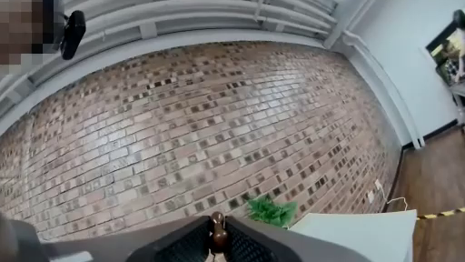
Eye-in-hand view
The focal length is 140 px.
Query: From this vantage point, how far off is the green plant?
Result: Close to 57.5cm.
